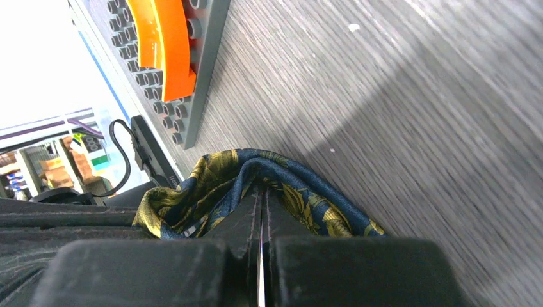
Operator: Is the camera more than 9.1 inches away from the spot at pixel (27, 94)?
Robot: Yes
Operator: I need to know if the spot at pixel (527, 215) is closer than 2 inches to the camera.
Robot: No
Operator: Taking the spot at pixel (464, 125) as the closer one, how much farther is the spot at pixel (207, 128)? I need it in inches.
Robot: Approximately 4.6 inches.
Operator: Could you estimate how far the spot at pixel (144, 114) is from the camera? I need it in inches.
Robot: It's about 11.7 inches away.
